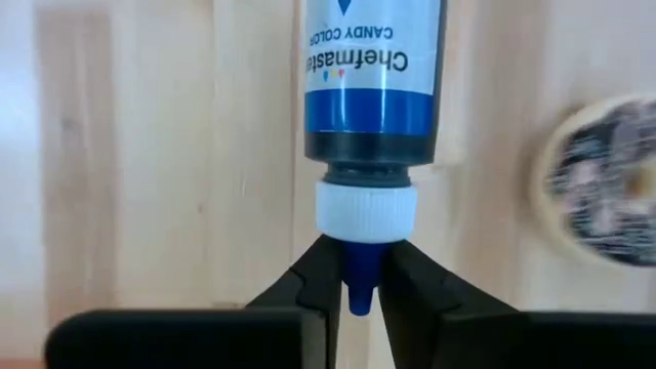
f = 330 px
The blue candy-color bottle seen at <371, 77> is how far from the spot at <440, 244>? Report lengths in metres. 0.128
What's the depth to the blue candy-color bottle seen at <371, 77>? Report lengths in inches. 3.0
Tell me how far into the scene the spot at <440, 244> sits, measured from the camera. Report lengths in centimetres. 17.9
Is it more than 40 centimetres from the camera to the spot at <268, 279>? no
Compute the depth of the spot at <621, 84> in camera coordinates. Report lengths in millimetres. 172
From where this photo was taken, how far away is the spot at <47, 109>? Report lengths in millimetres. 172
